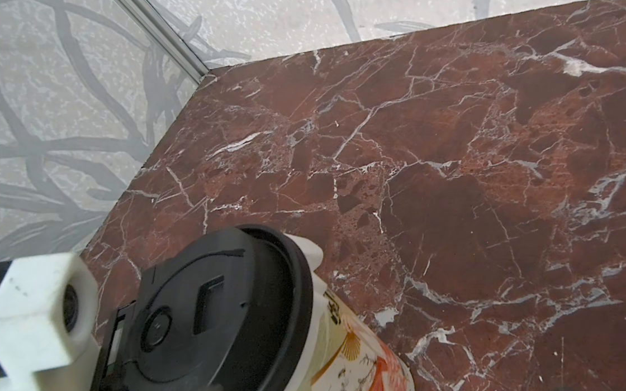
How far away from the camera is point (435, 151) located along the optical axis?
381 mm

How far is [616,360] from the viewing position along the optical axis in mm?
210

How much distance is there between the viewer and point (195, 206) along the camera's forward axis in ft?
1.866

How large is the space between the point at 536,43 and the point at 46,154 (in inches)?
29.36

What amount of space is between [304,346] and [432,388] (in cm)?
15.5

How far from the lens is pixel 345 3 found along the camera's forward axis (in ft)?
1.853

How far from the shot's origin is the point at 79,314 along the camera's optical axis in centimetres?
15.6

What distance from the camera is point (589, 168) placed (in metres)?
0.278

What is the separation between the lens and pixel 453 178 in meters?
0.350

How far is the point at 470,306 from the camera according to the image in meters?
0.280

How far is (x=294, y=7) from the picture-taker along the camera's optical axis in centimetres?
61.6

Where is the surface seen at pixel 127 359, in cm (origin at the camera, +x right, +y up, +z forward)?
(-7.5, -6.4, 17.7)

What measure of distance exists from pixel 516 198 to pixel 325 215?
201 mm

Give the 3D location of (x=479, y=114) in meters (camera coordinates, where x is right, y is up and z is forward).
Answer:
(0.177, 0.081, 0.373)

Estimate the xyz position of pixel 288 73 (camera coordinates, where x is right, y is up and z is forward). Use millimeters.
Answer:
(-34, 189, 638)

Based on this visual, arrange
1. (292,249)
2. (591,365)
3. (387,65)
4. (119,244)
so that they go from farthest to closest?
(119,244) → (387,65) → (591,365) → (292,249)

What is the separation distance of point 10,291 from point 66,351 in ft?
0.086

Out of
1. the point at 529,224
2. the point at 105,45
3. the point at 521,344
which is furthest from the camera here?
the point at 105,45

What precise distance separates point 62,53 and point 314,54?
0.415m

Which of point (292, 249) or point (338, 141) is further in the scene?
point (338, 141)

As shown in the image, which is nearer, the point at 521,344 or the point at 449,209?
the point at 521,344

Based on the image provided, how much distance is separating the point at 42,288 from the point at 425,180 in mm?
304

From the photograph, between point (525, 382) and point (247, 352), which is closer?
point (247, 352)
